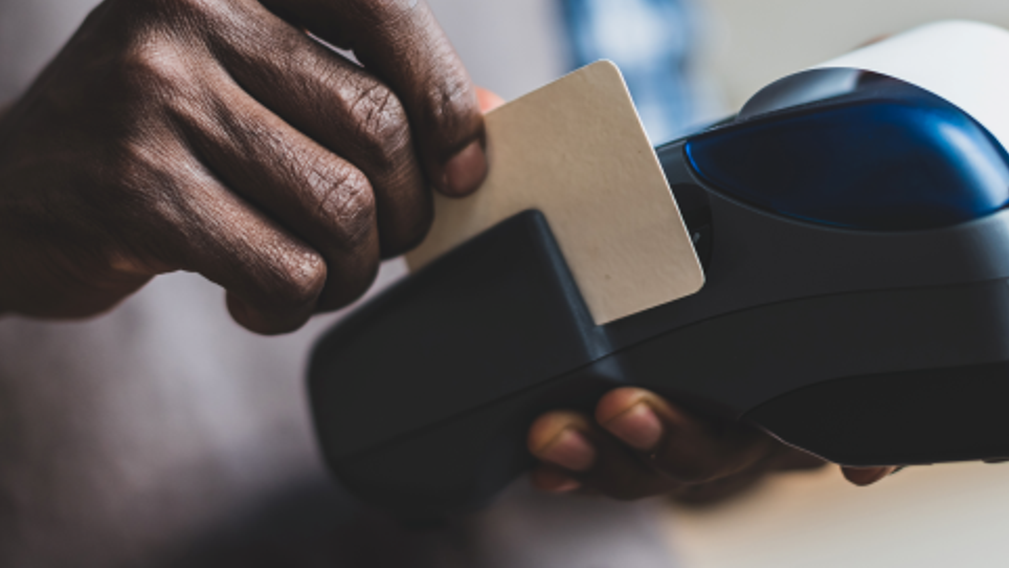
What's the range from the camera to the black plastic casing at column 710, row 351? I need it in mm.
Approximately 267 millimeters.
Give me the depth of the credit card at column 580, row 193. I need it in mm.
That's 267 millimeters.
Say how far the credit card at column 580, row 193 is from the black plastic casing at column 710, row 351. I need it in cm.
Just about 5 centimeters.
